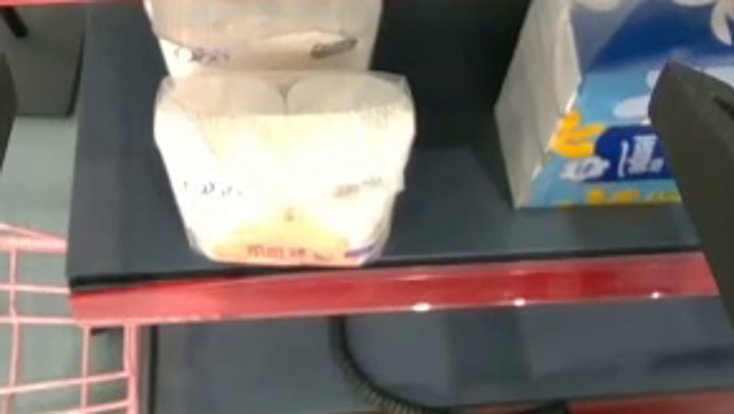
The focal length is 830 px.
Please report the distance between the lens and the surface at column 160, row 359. about 1031 millimeters
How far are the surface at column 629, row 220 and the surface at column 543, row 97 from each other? about 157 millimeters
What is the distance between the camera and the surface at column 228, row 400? about 1023 millimeters
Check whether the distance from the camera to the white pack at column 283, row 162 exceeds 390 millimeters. yes
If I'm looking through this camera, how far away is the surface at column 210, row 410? about 1019 millimeters
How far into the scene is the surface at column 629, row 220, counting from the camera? about 674 millimeters
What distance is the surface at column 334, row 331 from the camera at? about 1039 millimeters
